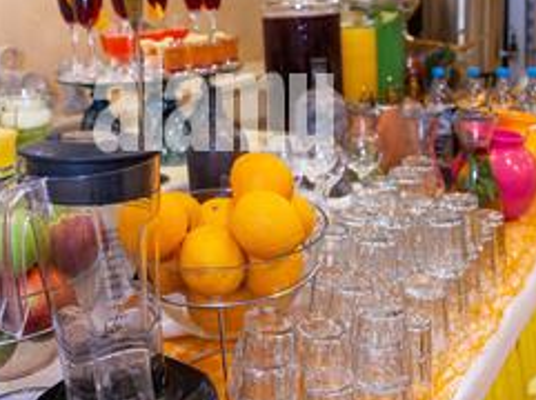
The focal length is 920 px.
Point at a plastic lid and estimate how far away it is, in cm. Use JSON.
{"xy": [92, 172], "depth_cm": 82.6}
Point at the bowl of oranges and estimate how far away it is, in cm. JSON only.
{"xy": [232, 247], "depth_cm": 104.8}
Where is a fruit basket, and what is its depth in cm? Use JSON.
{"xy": [239, 281], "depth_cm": 104.5}
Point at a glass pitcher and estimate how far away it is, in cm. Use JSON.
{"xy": [83, 270], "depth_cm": 88.7}
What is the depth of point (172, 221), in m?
1.070
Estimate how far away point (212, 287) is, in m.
1.040
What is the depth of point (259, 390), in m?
0.953
